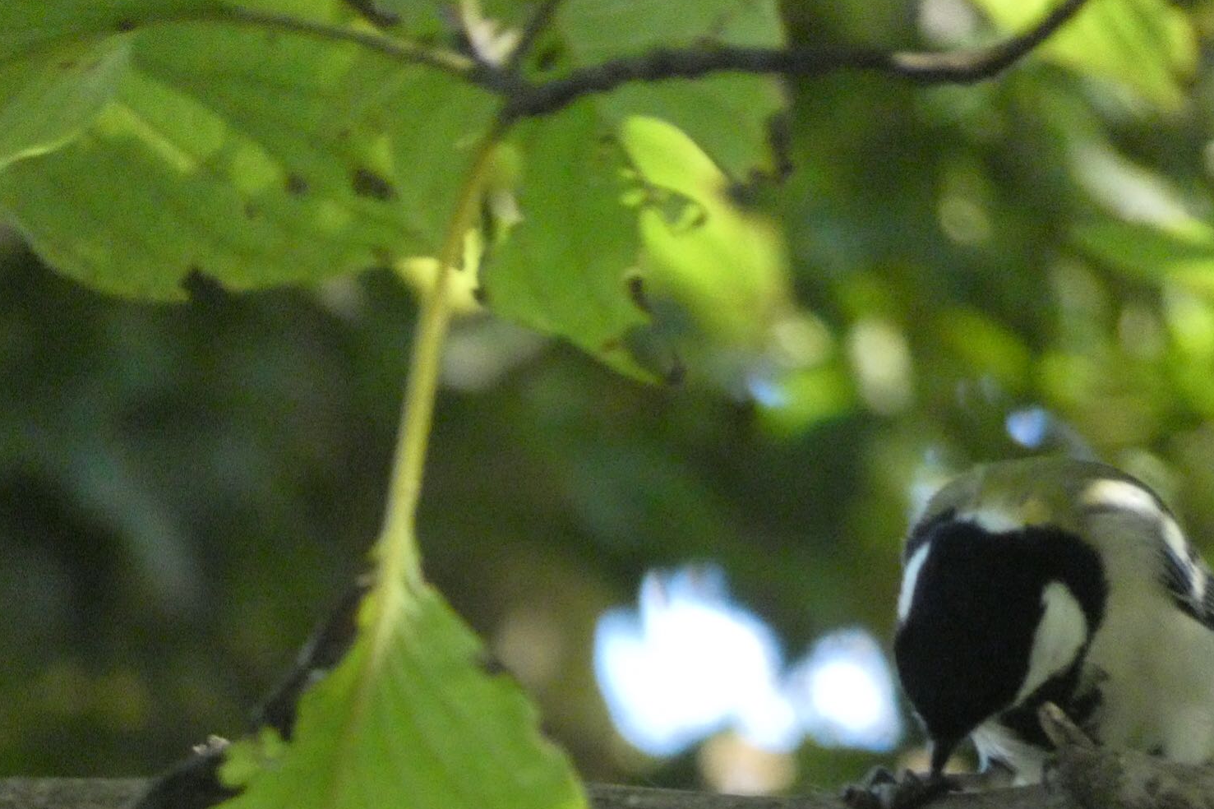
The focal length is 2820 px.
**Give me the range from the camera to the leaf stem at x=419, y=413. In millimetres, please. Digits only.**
370

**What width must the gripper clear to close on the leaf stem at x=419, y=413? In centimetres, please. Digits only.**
0.3

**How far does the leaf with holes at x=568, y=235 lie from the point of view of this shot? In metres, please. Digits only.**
0.424

